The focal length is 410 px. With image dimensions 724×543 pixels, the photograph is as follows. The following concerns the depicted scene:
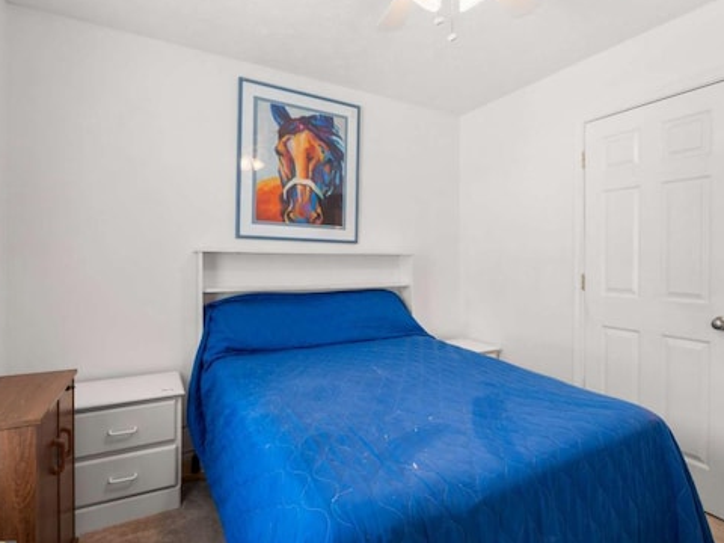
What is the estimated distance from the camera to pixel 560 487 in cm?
111

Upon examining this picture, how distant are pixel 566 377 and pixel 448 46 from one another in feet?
7.07

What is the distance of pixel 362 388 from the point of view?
1.74 meters

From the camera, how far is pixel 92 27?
2289 mm

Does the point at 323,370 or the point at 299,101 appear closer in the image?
the point at 323,370

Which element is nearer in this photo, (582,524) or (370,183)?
(582,524)

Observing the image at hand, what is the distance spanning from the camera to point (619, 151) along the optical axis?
2.20m

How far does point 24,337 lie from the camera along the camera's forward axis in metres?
2.23

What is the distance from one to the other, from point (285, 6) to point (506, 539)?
2.32 metres

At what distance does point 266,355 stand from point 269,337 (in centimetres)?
14

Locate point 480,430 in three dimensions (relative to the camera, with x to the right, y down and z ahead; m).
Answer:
(0.38, 0.50, 1.29)

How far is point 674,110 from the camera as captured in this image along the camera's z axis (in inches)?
76.0

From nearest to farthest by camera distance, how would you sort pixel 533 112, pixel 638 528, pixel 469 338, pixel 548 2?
pixel 638 528, pixel 548 2, pixel 533 112, pixel 469 338

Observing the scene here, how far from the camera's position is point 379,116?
10.1 ft

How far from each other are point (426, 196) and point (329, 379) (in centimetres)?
193

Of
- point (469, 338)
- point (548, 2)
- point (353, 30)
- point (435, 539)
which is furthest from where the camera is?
point (469, 338)

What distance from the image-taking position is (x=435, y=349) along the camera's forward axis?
2.40m

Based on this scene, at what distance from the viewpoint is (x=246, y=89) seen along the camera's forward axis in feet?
8.56

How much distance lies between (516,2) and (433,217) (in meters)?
1.95

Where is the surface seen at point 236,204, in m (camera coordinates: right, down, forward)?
(-0.77, -0.42, 2.64)

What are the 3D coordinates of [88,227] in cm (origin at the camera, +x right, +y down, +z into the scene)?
(-143, -24, 233)

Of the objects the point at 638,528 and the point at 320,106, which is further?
the point at 320,106

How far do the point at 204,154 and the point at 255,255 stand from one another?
0.68m
